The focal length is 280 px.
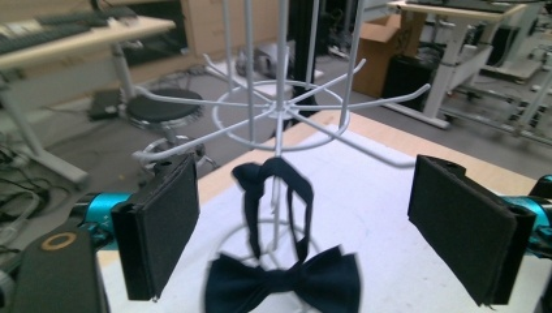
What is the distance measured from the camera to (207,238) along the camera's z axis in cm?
36.1

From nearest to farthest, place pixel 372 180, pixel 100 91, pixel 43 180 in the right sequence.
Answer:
pixel 372 180, pixel 43 180, pixel 100 91

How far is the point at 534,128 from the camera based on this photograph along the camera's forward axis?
67.32 inches

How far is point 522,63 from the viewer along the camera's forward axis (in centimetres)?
275.3

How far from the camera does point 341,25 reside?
326.7 cm

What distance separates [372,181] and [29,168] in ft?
5.793

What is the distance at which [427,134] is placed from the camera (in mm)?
1800

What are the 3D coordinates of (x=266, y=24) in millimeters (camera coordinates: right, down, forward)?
(-109, -1447, 3080)

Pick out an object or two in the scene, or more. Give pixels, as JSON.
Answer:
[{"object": "dark bow tie", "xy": [283, 281]}]

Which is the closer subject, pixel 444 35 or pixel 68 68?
pixel 68 68

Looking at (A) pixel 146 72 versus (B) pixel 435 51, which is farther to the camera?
(B) pixel 435 51

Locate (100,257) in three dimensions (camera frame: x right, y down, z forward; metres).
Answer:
(-0.221, 0.127, 0.354)

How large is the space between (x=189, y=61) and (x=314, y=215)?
8.631ft

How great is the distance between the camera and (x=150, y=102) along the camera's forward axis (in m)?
1.168

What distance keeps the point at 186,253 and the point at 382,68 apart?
2.040 meters

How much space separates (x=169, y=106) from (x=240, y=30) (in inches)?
80.74

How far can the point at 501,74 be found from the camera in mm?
2580

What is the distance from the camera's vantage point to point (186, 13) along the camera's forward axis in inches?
96.73
